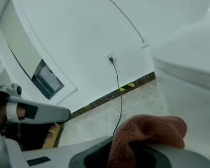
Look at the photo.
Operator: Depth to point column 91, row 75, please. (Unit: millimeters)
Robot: The camera is separated from point column 91, row 75 by 854 mm.
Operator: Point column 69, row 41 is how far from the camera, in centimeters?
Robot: In camera coordinates, point column 69, row 41 has a depth of 75.1 cm.
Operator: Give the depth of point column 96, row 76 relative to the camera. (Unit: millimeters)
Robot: Point column 96, row 76 lies at roughly 849 mm from the camera.
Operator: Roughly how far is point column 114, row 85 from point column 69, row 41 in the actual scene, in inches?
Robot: Point column 114, row 85 and point column 69, row 41 are 25.6 in apart.
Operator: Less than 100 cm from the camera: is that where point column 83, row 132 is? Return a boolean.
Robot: True
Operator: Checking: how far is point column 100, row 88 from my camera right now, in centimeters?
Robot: Point column 100, row 88 lies at roughly 89.9 cm from the camera.
